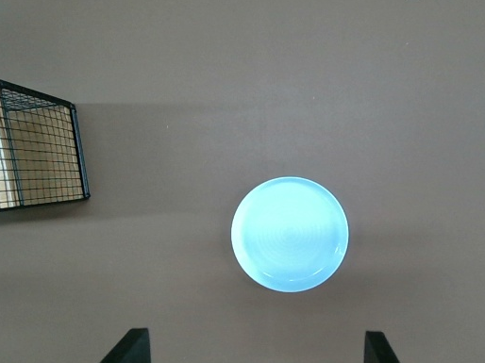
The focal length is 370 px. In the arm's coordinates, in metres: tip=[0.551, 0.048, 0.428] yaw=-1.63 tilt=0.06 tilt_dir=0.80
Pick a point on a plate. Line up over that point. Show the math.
Plate: pixel (290, 224)
Going straight down, the gripper lands at: (288, 223)
Error right in the image ≈ 0.002 m
Error up in the image ≈ -0.001 m
Image right, in the arm's axes = (cos(yaw), sin(yaw)) = (cos(-1.63), sin(-1.63)) = (-0.059, -0.998)
Image up, in the arm's axes = (-sin(yaw), cos(yaw)) = (0.998, -0.059)
Move = error right · image right + error up · image up = 0.002 · (-0.059, -0.998) + (-0.001) · (0.998, -0.059) = (-0.001, -0.002) m
Goal = tip + move = (0.551, 0.048) + (-0.001, -0.002) = (0.550, 0.046) m
Length of the move = √((-0.001)² + (-0.002)²) = 0.002 m
Lined up already (within 0.02 m)? 0.002 < 0.02, so yes
